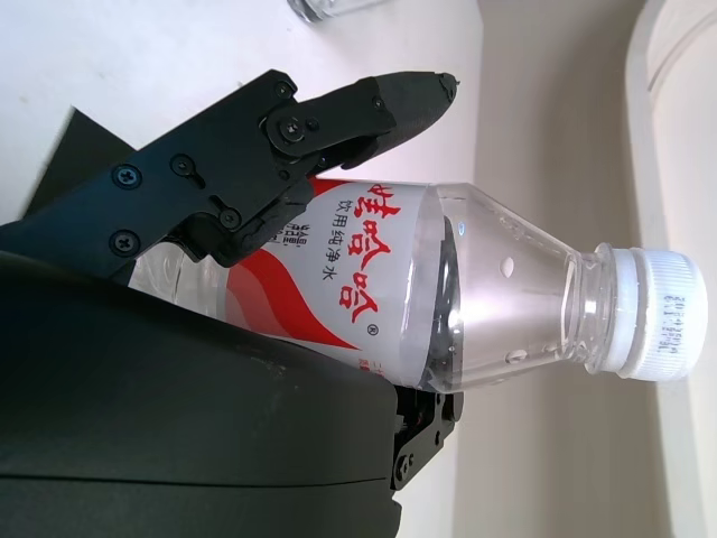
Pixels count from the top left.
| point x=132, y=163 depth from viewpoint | 2.7in |
